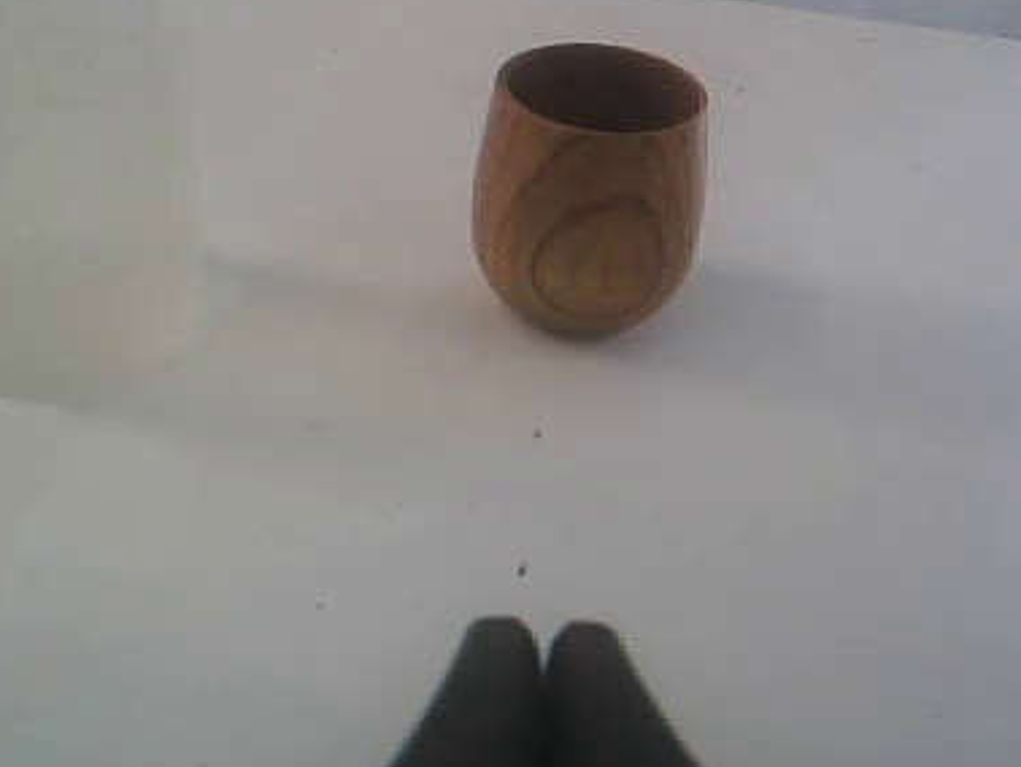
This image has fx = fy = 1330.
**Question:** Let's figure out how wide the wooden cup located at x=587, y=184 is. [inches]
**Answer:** approx. 2.8 inches

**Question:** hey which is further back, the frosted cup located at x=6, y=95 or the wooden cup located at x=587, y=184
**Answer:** the wooden cup

